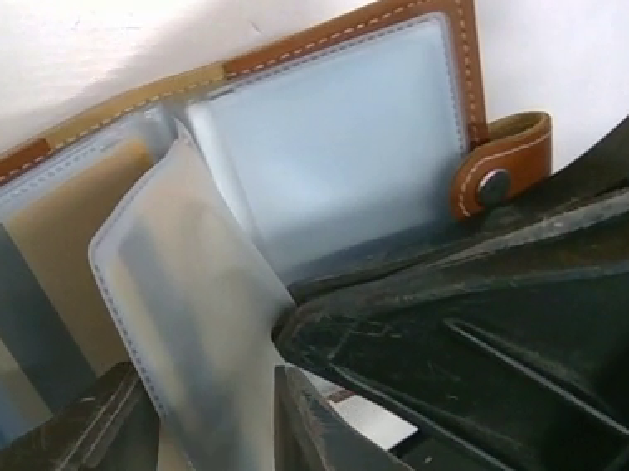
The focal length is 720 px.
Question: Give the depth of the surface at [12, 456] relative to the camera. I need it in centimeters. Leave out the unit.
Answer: 9

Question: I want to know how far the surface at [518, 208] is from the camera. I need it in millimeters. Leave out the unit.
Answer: 190

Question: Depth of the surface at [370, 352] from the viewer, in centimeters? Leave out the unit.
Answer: 16

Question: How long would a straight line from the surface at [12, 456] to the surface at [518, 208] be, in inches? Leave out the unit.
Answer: 6

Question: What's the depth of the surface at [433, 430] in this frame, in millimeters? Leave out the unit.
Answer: 164

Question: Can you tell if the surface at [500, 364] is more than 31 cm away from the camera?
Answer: no

